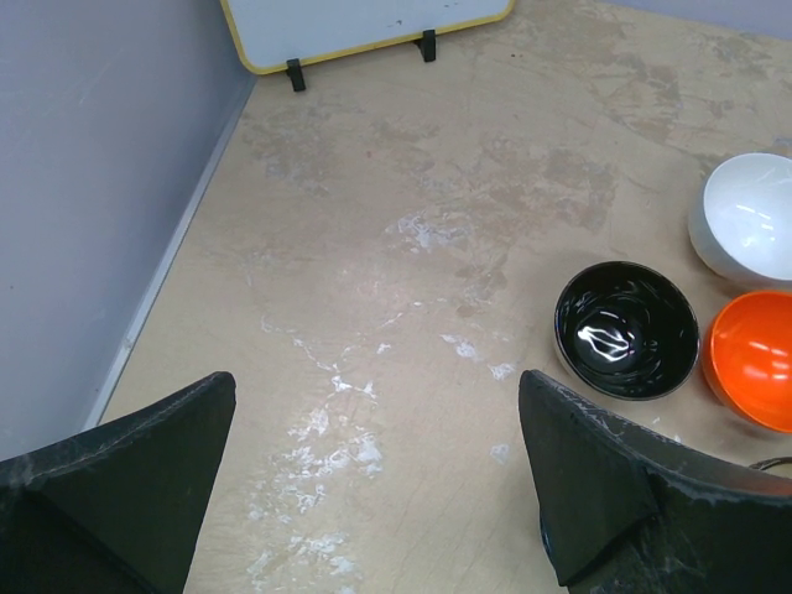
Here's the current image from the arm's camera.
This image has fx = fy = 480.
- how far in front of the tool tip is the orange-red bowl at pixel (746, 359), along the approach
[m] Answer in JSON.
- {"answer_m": 0.151}
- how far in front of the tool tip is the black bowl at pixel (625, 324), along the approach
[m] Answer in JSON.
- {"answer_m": 0.178}
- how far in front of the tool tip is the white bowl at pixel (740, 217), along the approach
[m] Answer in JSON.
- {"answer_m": 0.267}
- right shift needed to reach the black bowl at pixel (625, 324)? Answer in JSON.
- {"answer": true}
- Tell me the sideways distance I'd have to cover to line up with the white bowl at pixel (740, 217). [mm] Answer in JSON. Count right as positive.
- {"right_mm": 321}
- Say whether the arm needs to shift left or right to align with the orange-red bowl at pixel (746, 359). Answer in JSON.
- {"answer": "right"}
